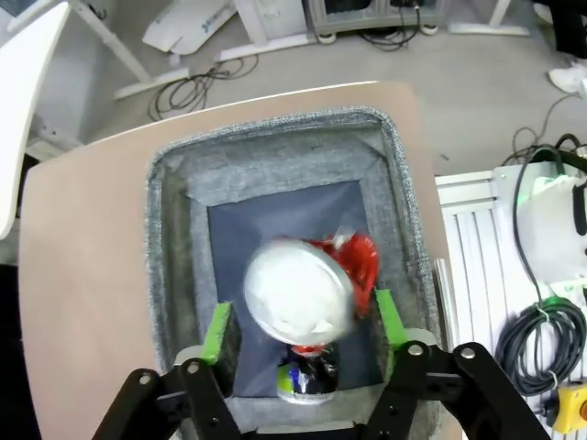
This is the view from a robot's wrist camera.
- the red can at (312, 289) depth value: 13.6 cm
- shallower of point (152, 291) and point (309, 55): point (152, 291)
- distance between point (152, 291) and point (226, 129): 15.3 cm
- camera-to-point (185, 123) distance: 38.4 cm
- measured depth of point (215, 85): 145.1 cm
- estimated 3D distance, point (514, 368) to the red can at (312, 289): 43.0 cm
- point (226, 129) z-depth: 28.1 cm
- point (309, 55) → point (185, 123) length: 122.2 cm
